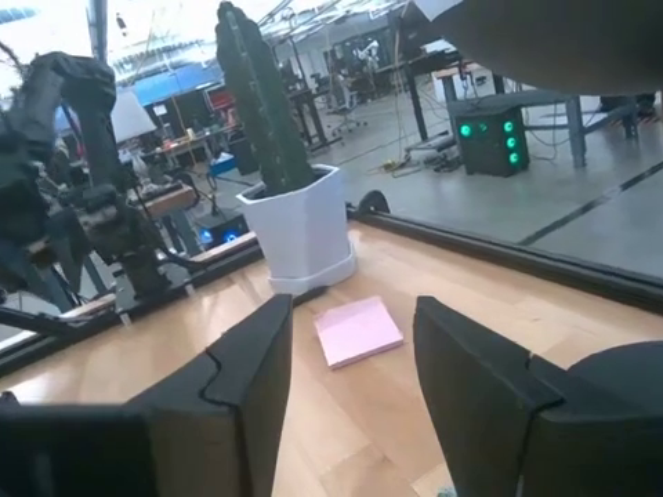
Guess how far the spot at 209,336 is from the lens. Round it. Close to 55 cm.
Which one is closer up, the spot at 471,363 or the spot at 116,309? Should be the spot at 471,363.
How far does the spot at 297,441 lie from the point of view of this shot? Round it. Depth: 34 cm.
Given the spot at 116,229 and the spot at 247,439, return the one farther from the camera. The spot at 116,229, it's more distant.
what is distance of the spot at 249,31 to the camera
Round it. It's about 53 cm away.
